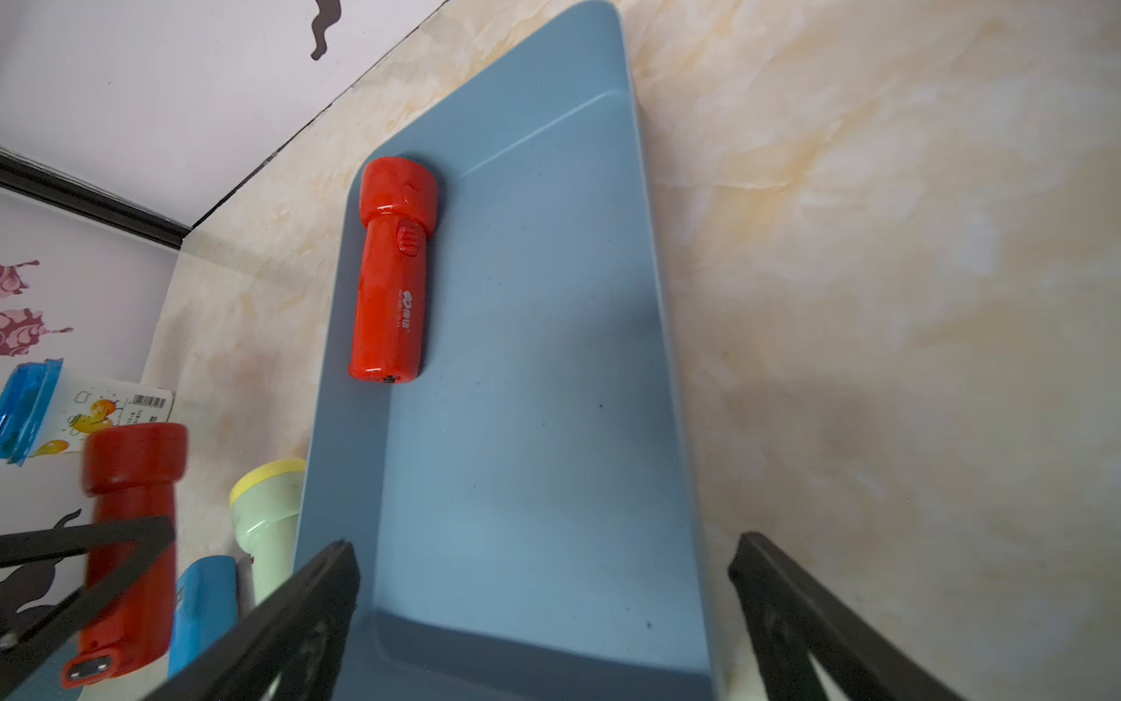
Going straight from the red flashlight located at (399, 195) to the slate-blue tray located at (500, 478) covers 0.153 meters.
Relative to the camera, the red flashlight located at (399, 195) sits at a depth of 0.220 meters.
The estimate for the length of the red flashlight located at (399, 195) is 0.119 meters.
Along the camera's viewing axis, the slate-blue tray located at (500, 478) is 0.182 meters out.
